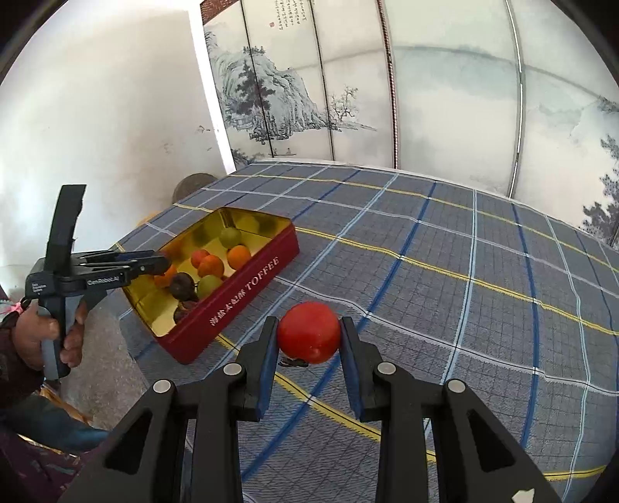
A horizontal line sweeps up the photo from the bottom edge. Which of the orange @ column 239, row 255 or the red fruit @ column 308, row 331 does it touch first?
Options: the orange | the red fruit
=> the red fruit
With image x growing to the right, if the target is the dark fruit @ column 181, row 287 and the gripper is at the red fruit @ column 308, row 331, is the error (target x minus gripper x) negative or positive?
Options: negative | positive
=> negative
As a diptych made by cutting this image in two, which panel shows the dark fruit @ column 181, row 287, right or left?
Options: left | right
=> left
